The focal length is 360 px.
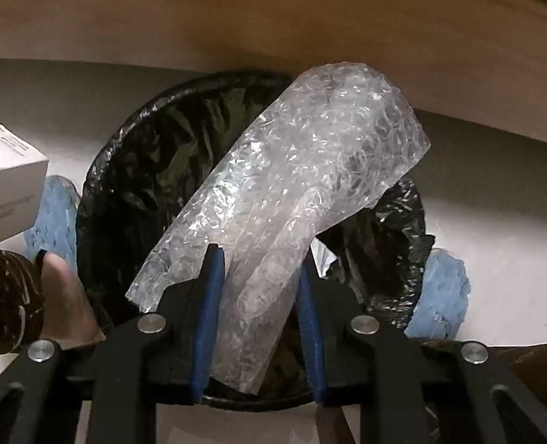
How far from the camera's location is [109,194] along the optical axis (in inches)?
11.48

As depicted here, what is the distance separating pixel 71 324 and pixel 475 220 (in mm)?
618

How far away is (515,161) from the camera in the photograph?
0.51 metres

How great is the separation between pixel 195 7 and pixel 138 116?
0.378ft

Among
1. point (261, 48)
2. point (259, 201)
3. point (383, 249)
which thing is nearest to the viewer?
point (259, 201)

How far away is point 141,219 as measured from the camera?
1.159 ft

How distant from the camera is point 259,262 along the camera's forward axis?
11.5 centimetres

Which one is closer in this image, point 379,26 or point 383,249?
point 379,26

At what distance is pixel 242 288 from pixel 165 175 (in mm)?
271

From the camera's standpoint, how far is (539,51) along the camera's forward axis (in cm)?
14.8

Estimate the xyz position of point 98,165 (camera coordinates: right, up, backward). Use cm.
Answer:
(-14.5, 4.3, -27.4)

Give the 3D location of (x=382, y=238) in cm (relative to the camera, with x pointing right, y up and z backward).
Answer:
(9.0, -1.5, -29.2)

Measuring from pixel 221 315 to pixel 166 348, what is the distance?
0.04 m

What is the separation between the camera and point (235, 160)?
0.13 meters

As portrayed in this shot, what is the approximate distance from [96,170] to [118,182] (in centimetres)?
2.6

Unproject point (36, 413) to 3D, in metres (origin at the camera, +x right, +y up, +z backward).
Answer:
(-0.042, -0.037, -0.049)

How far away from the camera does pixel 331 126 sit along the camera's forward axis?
13.0cm

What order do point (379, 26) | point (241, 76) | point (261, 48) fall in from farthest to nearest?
point (241, 76), point (261, 48), point (379, 26)

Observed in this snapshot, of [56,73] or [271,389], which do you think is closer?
[271,389]

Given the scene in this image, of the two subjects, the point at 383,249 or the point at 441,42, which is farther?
the point at 383,249

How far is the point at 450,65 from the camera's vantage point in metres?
0.20

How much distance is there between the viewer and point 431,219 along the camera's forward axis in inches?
20.30

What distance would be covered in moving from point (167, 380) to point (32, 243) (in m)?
0.55
